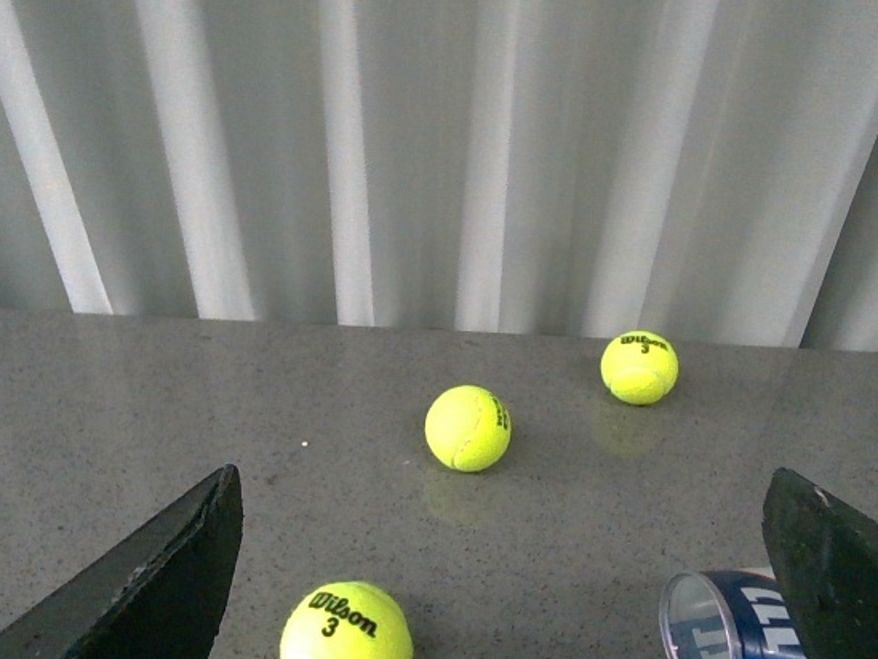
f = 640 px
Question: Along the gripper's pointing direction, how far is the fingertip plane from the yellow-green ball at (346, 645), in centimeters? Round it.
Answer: 12

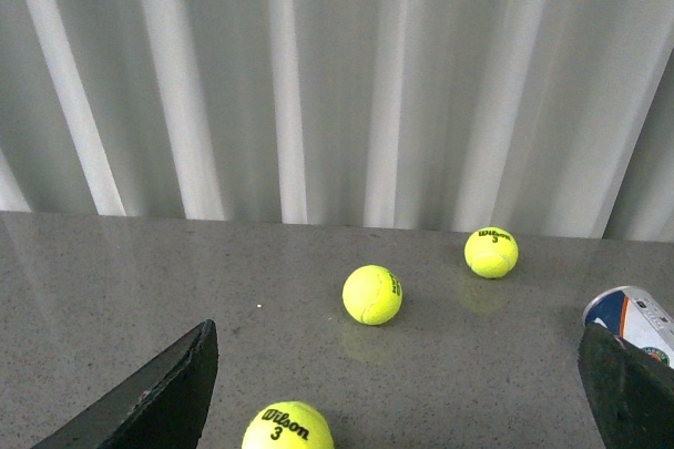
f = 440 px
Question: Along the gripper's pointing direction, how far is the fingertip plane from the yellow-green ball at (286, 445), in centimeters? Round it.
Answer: 12

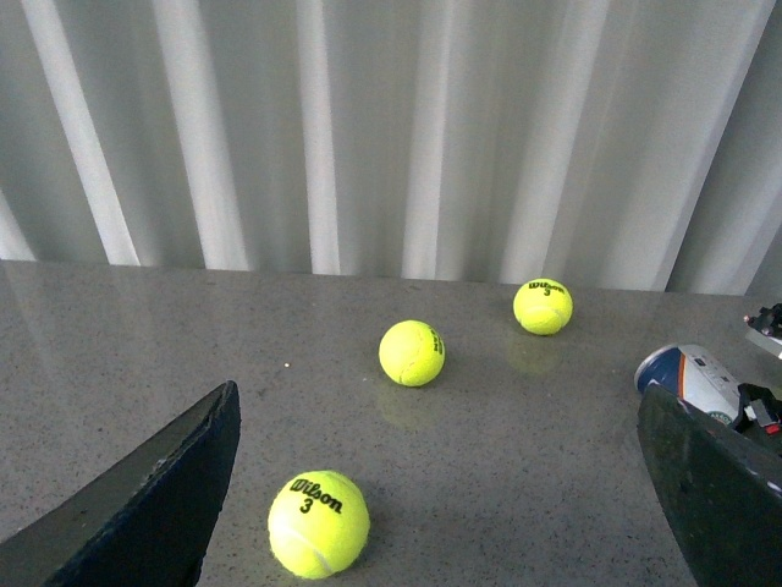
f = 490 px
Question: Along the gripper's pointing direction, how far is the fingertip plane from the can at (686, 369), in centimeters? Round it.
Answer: 25

